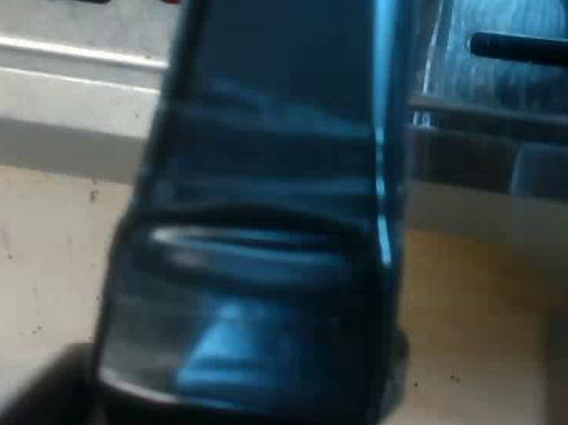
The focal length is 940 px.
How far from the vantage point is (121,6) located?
19.7 centimetres

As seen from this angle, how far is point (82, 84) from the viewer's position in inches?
7.81

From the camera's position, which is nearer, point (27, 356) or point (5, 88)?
point (5, 88)

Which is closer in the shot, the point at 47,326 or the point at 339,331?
the point at 339,331

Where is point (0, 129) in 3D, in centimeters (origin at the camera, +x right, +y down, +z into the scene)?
(-6.1, -1.8, 20.8)

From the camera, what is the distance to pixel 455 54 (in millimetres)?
186

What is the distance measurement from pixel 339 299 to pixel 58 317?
178 mm

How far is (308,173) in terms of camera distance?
84mm

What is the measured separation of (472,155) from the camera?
185mm

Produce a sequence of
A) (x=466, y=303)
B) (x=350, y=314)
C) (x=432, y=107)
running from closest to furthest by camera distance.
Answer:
(x=350, y=314), (x=432, y=107), (x=466, y=303)

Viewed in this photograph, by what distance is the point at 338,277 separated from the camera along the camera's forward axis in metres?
0.08

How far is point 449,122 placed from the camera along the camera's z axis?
0.607 ft

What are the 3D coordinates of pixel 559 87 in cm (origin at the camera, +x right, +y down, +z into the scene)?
(5.4, -2.4, 18.2)

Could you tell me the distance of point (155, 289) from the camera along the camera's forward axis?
8.6 centimetres

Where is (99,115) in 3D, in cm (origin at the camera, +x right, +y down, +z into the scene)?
(-3.8, -2.0, 19.9)

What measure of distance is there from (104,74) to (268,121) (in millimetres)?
119

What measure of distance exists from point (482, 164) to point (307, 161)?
0.11 meters

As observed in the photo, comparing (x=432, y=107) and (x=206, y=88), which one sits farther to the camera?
(x=432, y=107)

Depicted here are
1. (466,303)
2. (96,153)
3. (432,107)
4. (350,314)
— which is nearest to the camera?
(350,314)

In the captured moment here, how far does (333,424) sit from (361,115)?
2.8cm

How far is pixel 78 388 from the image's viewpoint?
3.68 inches

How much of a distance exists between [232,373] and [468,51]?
0.394 ft
